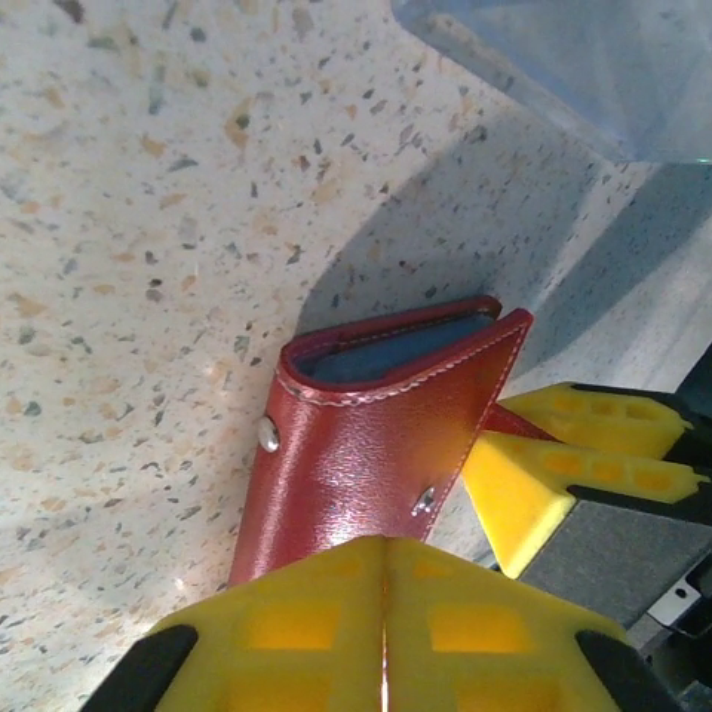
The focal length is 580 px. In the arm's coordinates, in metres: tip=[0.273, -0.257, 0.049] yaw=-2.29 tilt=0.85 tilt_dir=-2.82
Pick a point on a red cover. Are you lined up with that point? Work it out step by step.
Red cover: pixel (362, 451)
Where the gripper would land, going straight down: (273, 452)
Offset right in the image ≈ 0.014 m
Offset up in the image ≈ -0.007 m
Image right, in the arm's axes = (cos(yaw), sin(yaw)) = (cos(-2.29), sin(-2.29)) = (-0.659, -0.752)
Image up, in the arm's axes = (-sin(yaw), cos(yaw)) = (0.752, -0.659)
Move = offset right · image right + offset up · image up = 0.014 · (-0.659, -0.752) + (-0.007) · (0.752, -0.659) = (-0.014, -0.006) m
Target = tip + move = (0.273, -0.257) + (-0.014, -0.006) = (0.259, -0.263) m
Length of the move = √((-0.014)² + (-0.006)²) = 0.015 m
Lined up (within 0.02 m)? 0.015 < 0.02, so yes
